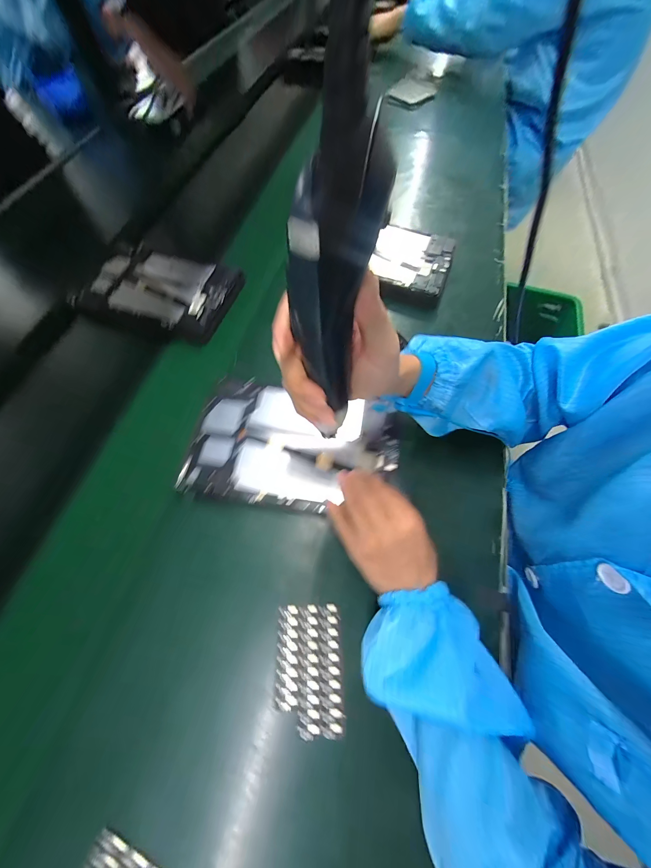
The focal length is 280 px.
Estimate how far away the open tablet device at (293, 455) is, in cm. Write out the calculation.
Opposite edges: (196, 434), (398, 468)
Real span ≈ 24.5 cm
Span in the image = √((398 - 196)² + (468 - 434)²) = 205 px
Distance = focal length · real span / span in the image = 280 · 24.5 / 205 = 33.5 cm
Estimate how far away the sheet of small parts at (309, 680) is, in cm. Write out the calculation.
Opposite edges: (305, 604), (310, 741)
Real span ≈ 13.2 cm
Span in the image = √((310 - 305)² + (741 - 604)²) = 137 px
Distance = focal length · real span / span in the image = 280 · 13.2 / 137 = 27.0 cm
